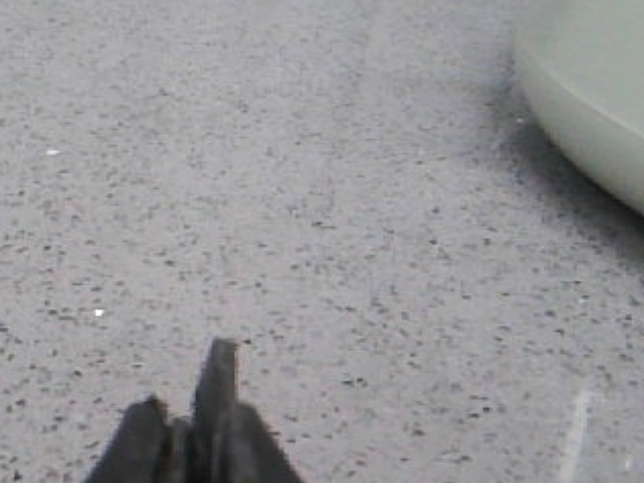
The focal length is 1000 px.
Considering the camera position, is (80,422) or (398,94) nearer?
(80,422)

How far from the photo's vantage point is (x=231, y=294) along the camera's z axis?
25.3 cm

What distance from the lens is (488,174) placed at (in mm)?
340

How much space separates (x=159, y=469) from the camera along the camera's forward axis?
0.347ft

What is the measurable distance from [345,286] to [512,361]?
0.151 ft

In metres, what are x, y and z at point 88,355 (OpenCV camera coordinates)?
(-0.053, 0.026, 0.221)

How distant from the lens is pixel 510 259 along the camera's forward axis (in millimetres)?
292

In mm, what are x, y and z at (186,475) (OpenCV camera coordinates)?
(-16, 27, 116)

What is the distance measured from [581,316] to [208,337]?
0.101m

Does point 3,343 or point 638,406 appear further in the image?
point 638,406

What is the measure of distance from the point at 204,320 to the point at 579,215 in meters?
0.139

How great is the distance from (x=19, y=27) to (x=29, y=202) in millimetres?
144

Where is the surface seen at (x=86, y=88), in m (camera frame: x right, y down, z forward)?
(-0.084, -0.055, 0.350)

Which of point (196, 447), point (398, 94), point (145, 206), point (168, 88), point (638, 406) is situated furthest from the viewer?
point (398, 94)

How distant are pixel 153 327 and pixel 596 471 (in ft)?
0.335

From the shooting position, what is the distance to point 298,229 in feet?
0.943

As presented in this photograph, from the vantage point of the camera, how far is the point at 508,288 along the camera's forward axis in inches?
10.94

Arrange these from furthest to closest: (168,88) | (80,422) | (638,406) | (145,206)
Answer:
(168,88), (145,206), (638,406), (80,422)

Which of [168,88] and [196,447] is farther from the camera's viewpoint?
[168,88]

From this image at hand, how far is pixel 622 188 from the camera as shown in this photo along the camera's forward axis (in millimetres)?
300

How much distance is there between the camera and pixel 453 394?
9.20 inches

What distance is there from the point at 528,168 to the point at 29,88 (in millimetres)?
174

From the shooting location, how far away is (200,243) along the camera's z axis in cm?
27.1
